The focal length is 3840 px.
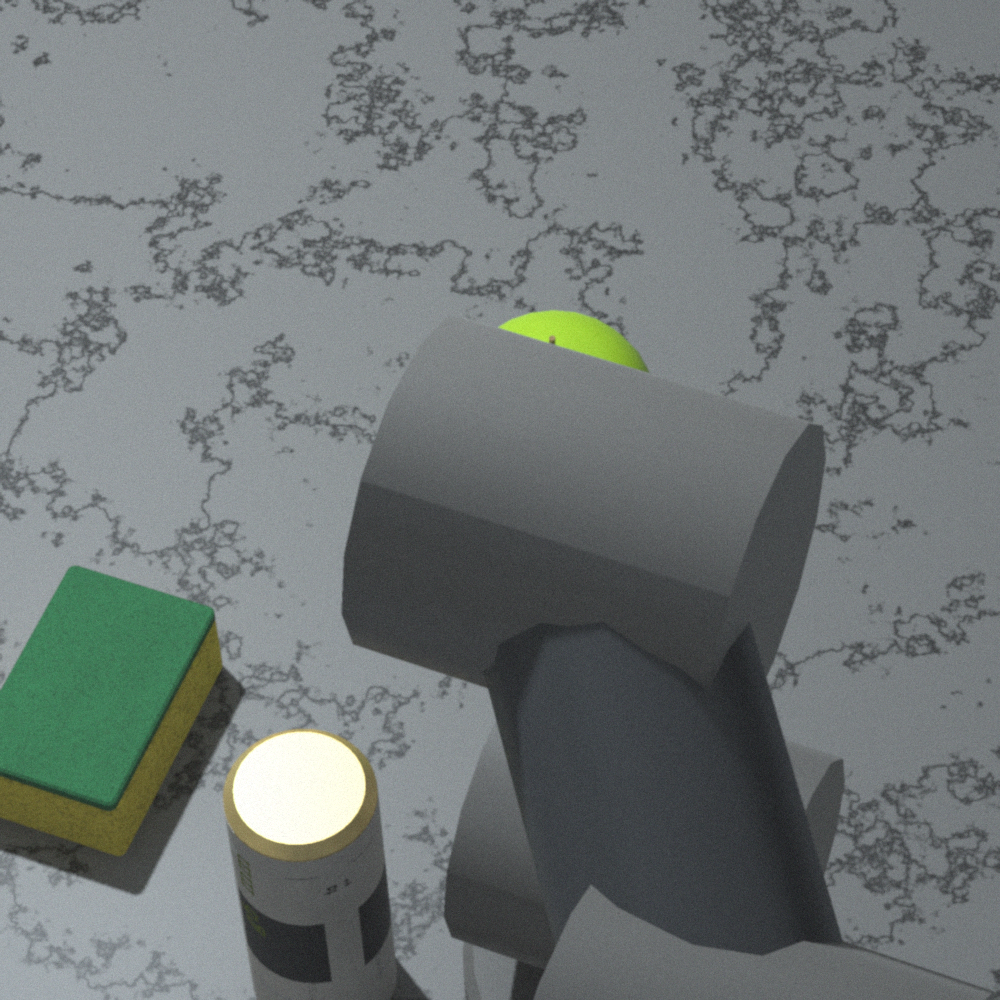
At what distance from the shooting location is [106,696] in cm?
144.9

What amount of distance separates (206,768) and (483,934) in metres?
0.200

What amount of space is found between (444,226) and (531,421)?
22.72 inches

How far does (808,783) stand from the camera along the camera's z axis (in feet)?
4.213

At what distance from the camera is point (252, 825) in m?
1.302

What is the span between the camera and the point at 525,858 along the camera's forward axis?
4.220ft

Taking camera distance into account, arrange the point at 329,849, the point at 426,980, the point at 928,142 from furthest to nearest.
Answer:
the point at 928,142
the point at 426,980
the point at 329,849

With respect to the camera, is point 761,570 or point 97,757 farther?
point 97,757

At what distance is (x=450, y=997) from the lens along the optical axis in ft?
4.633

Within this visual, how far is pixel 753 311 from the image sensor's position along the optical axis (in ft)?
5.251

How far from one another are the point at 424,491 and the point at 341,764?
0.890ft

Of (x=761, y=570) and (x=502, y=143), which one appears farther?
(x=502, y=143)

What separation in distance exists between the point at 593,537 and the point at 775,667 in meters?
0.455

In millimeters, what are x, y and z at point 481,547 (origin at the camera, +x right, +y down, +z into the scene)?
(-5, 13, 1059)

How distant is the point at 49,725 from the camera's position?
144.2 cm

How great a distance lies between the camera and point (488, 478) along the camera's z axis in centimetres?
106.0

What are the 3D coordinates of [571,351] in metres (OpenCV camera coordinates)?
(0.020, -0.042, 1.097)

